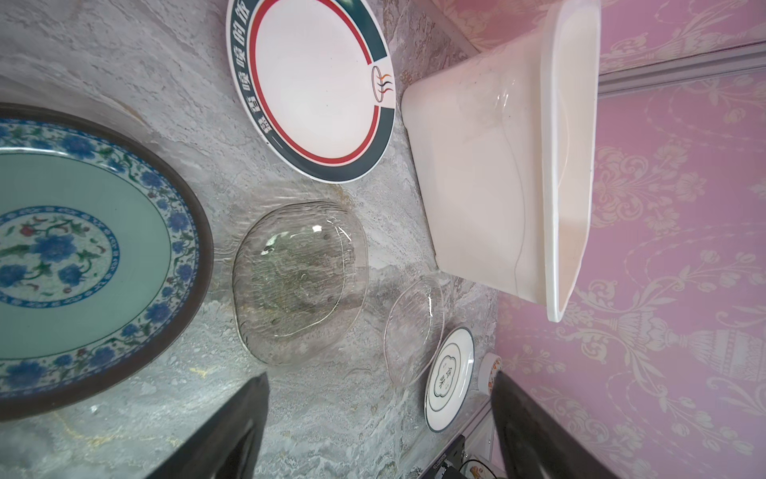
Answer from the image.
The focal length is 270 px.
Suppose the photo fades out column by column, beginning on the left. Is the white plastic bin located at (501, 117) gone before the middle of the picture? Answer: no
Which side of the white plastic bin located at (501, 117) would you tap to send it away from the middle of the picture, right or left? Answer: left
